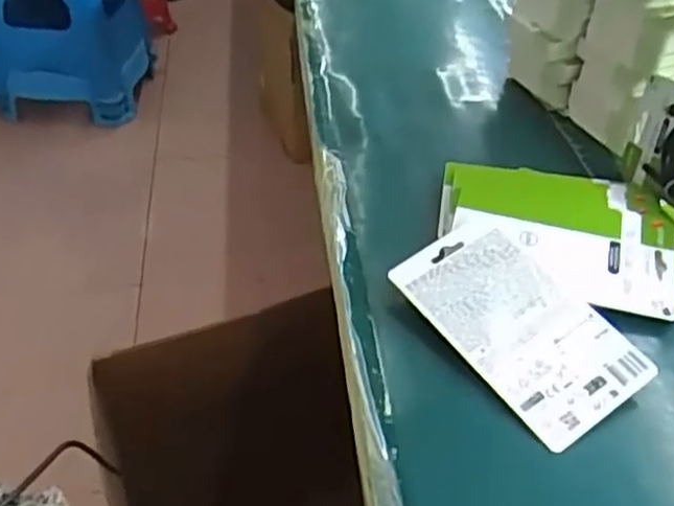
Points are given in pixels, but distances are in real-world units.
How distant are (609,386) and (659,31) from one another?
1.144 ft

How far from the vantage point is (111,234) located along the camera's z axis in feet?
6.966

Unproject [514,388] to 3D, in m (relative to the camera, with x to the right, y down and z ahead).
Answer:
(0.121, 0.092, 0.476)

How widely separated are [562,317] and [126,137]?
174.4cm

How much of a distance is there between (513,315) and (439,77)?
384mm

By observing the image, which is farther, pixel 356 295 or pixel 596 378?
pixel 356 295

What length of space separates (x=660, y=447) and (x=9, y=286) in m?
2.069

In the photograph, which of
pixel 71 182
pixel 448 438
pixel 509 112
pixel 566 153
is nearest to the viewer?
pixel 448 438

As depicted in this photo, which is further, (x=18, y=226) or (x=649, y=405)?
(x=18, y=226)

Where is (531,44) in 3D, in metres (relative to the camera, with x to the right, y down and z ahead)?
(0.215, -0.231, 0.777)

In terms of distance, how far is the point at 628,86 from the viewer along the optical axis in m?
0.702

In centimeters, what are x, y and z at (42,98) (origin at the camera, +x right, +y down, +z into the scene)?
(-81.4, -42.6, 199.9)

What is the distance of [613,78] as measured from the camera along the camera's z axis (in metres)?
0.716

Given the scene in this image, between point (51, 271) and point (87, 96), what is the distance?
0.534 metres

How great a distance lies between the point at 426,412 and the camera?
485 mm

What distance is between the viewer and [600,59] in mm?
719

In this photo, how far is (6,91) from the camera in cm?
195.8

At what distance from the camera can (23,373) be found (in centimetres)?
219.2

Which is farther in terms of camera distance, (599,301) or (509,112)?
(509,112)

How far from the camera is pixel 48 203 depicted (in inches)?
82.99

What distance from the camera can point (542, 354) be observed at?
49.0 centimetres

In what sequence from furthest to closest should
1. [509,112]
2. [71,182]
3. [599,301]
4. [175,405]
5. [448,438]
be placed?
[71,182]
[175,405]
[509,112]
[599,301]
[448,438]

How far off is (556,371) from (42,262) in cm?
195.0
